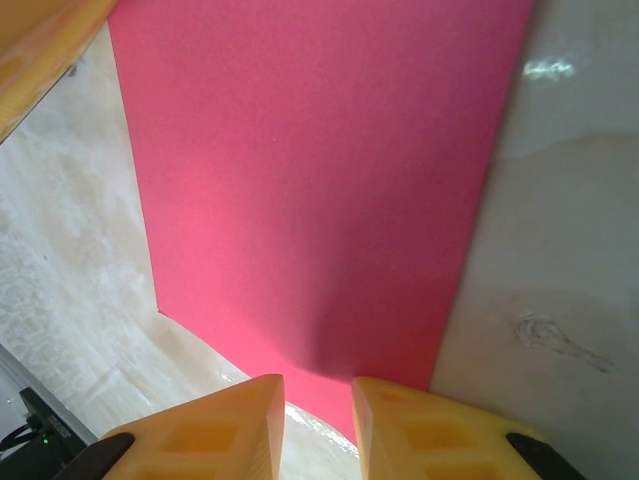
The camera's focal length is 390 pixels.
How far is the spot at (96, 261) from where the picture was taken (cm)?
16.1 centimetres
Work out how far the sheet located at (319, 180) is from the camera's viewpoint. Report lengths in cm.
7.4 centimetres
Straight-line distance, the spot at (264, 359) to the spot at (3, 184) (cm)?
17.9 centimetres
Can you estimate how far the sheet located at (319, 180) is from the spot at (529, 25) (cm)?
4.0 centimetres
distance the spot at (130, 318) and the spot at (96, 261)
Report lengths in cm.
2.7 centimetres
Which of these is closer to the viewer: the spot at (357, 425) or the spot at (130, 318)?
the spot at (357, 425)
